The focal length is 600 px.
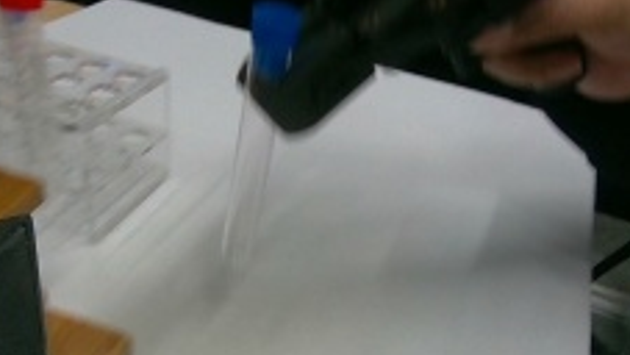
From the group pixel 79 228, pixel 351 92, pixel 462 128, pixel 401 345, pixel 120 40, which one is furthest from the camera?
pixel 120 40

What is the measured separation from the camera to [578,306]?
33.3cm

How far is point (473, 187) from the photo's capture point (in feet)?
1.39

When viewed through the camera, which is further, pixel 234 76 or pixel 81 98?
pixel 234 76

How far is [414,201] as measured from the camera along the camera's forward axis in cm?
39.8

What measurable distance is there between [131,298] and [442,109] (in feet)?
1.08

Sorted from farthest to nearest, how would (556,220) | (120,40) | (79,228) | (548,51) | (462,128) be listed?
(120,40) > (462,128) > (556,220) > (79,228) > (548,51)

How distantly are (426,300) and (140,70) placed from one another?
20.4cm

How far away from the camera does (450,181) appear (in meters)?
0.43

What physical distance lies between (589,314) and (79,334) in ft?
0.86

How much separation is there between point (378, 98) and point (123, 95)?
10.35 inches

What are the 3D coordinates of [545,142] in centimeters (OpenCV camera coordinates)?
(18.4, -2.7, 49.7)

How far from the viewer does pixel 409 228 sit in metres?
0.37

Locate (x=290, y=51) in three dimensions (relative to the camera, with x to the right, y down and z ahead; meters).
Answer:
(-0.009, -0.042, 0.205)

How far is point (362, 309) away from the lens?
1.003 feet

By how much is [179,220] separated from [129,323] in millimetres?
83

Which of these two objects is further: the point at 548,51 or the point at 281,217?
the point at 281,217

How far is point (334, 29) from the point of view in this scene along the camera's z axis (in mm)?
211

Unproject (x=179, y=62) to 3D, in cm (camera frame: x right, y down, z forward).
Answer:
(-12.1, -10.1, 53.2)

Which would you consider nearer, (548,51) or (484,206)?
(548,51)

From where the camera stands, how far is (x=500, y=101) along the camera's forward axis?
55.6 centimetres

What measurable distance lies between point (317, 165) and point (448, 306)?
0.471 feet

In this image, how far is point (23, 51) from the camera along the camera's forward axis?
28.3 centimetres
